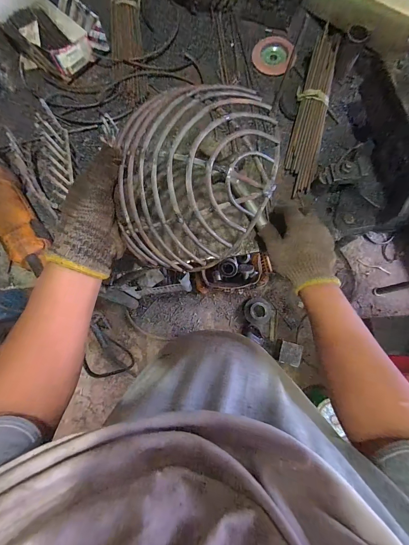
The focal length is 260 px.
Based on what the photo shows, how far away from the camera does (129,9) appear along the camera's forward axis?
0.580 metres

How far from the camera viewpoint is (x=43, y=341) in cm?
29.7

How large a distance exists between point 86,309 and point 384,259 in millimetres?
1526

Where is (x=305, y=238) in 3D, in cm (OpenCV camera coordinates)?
(15.2, -5.1, 39.6)

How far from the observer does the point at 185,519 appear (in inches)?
6.58

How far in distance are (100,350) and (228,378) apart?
1.157 m

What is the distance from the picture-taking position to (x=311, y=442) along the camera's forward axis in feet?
0.794

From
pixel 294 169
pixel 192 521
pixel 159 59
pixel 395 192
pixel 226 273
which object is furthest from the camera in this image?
pixel 226 273

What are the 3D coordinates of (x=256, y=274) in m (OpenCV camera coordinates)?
(0.239, 0.010, 1.199)

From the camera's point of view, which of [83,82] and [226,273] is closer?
[83,82]

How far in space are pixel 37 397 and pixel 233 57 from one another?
714 millimetres

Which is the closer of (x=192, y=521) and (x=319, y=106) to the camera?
(x=192, y=521)

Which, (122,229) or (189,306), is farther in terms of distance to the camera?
(189,306)

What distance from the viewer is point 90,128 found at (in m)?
0.553

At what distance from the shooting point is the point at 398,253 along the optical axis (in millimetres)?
1332

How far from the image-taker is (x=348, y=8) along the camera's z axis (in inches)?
21.19

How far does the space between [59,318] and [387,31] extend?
0.755 meters

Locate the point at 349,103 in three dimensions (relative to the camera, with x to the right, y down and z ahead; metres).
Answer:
(0.301, -0.351, 0.546)

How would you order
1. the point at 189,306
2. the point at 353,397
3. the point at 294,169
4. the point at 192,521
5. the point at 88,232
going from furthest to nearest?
the point at 189,306
the point at 294,169
the point at 353,397
the point at 88,232
the point at 192,521

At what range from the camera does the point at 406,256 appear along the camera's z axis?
1.316m

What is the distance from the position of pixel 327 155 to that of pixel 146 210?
0.434 metres

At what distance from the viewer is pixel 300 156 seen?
1.679 feet

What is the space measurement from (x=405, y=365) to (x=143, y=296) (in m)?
1.234
